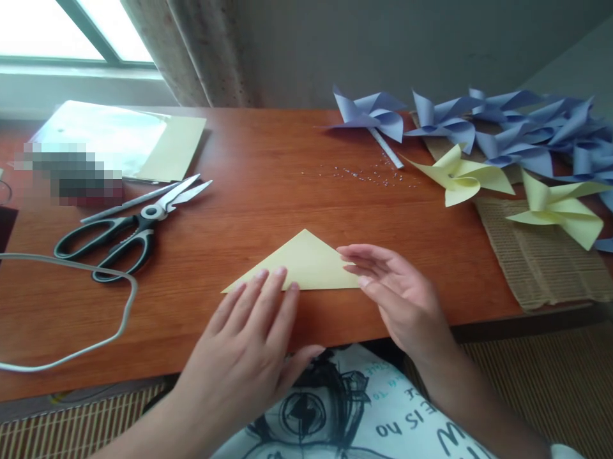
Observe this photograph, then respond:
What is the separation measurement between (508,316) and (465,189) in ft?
0.80

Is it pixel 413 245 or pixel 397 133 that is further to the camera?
pixel 397 133

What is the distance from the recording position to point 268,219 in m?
0.28

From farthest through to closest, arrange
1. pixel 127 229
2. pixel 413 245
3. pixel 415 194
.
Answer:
pixel 415 194 → pixel 413 245 → pixel 127 229

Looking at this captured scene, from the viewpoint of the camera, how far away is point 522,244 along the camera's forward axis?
0.32 metres

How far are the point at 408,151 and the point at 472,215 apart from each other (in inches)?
7.19

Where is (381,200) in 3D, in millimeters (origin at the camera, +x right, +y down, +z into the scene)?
(117, -60, 313)

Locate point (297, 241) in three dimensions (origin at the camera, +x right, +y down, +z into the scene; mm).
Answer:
(-12, 21, 275)

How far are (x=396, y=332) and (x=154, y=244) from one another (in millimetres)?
292

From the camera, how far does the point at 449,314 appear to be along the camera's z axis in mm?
270

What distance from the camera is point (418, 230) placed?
0.30 metres

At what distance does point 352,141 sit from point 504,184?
261 millimetres

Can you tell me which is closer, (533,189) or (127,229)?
(127,229)

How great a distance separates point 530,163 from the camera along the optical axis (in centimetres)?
35.5

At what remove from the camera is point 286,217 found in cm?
28.6

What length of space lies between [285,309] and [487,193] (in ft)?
1.29

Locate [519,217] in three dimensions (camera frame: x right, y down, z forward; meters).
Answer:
(0.340, -0.026, 0.320)

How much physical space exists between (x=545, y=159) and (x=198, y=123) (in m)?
0.58

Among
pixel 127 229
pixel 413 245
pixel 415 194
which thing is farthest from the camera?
pixel 415 194

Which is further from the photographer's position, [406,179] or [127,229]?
[406,179]

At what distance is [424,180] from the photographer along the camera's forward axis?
0.33 meters

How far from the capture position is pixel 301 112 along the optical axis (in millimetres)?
353

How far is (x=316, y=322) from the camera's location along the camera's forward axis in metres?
0.24
